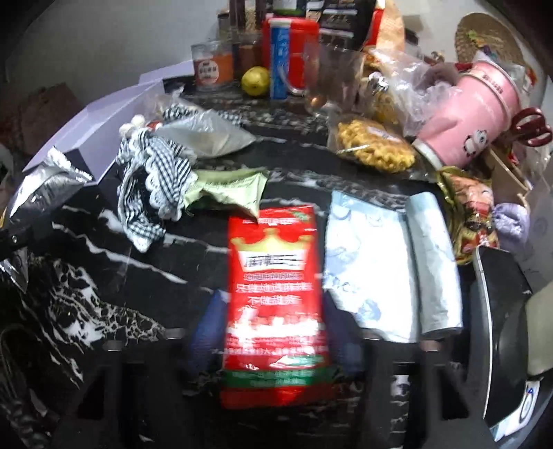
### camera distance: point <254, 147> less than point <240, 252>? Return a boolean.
False

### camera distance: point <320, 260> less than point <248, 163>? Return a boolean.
True

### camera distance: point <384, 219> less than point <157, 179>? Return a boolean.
False

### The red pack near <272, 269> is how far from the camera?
About 12.6 centimetres

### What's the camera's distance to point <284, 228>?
About 14.5 centimetres

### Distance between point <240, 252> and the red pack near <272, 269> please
About 2.4 centimetres

